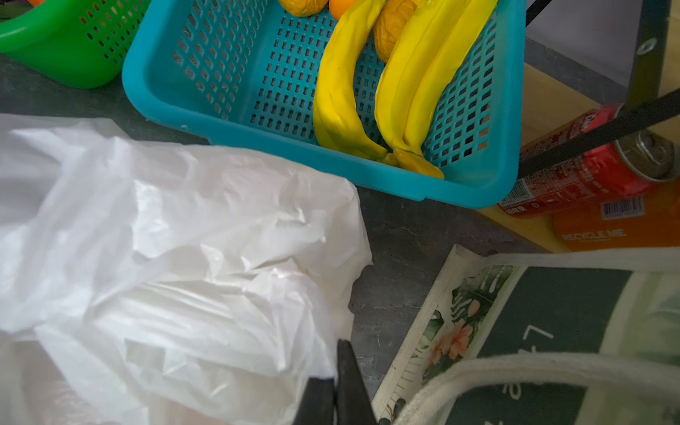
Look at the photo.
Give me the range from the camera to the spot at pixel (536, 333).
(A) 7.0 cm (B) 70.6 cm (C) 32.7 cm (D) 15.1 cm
(D) 15.1 cm
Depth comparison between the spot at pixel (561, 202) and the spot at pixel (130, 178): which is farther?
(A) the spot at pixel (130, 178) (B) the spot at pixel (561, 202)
(B) the spot at pixel (561, 202)
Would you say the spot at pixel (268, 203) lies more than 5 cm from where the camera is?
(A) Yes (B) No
(A) Yes
